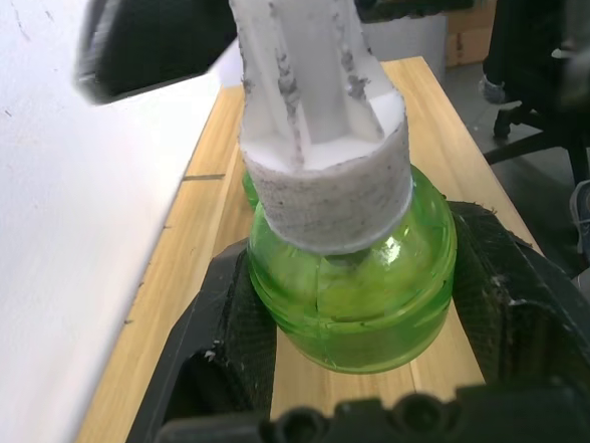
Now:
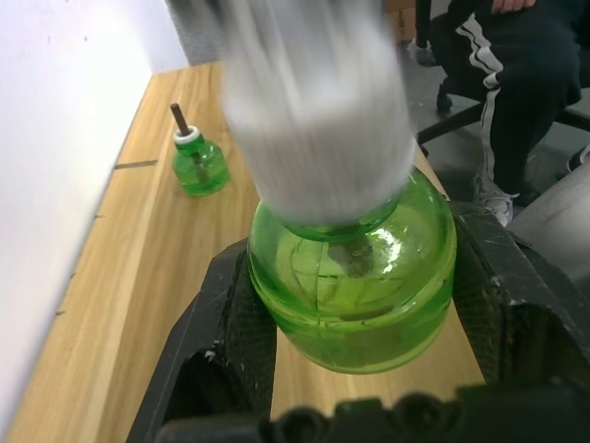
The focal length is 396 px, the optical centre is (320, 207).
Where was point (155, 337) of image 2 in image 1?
hidden
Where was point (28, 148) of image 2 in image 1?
[110, 156]
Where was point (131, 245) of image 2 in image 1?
[198, 258]
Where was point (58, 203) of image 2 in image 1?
[130, 211]
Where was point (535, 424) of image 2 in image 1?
on the gripper
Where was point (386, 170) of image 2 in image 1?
moved
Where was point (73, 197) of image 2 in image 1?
[144, 206]
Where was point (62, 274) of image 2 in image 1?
[130, 281]
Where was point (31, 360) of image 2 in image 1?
[98, 364]
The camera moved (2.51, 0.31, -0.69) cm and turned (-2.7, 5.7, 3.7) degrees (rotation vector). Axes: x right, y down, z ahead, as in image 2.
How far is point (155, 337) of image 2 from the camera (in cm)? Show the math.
In image 1: hidden, so can't triangulate
Depth by eye ≈ 25.8 cm
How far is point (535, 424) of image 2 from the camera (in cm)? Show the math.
In image 1: it moves with the camera, so can't triangulate
Depth by eye ≈ 5.2 cm
